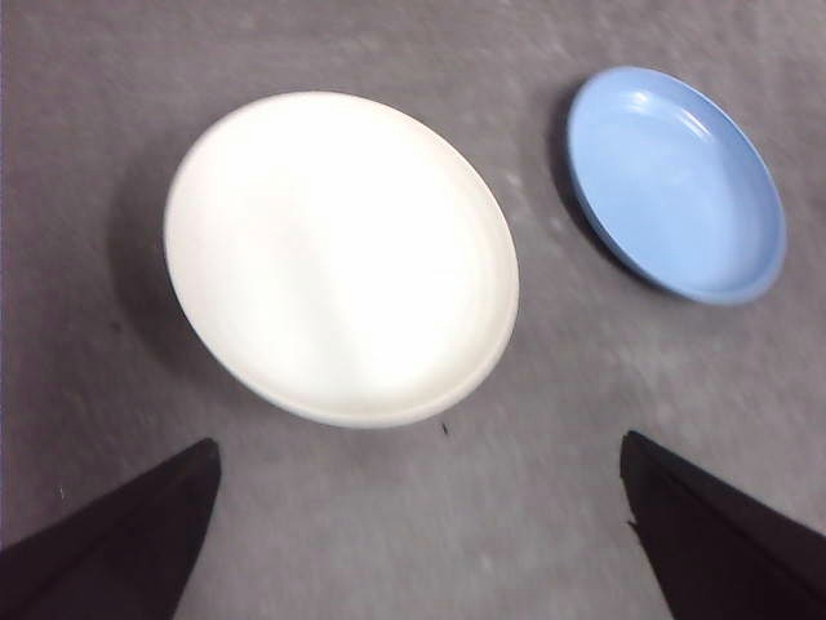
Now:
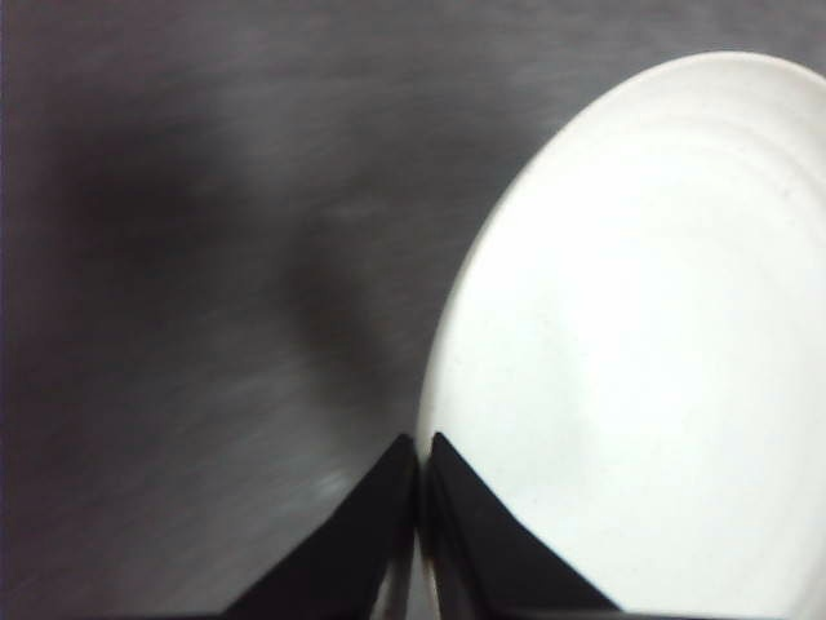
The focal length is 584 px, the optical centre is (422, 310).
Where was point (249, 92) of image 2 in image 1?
out of view
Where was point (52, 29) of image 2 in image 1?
out of view
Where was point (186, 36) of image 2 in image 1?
out of view
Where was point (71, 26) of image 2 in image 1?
out of view
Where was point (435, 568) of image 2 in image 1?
on the gripper
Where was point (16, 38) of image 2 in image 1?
out of view
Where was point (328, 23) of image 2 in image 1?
out of view
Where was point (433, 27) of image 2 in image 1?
out of view
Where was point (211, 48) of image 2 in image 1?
out of view
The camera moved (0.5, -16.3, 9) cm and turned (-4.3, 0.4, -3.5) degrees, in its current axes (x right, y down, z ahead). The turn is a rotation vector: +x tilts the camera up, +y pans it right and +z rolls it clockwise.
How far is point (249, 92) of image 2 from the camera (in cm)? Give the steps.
In image 1: out of view, so can't triangulate
Depth ≈ 31.1 cm
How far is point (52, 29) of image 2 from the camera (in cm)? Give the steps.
In image 1: out of view, so can't triangulate
Depth ≈ 28.1 cm
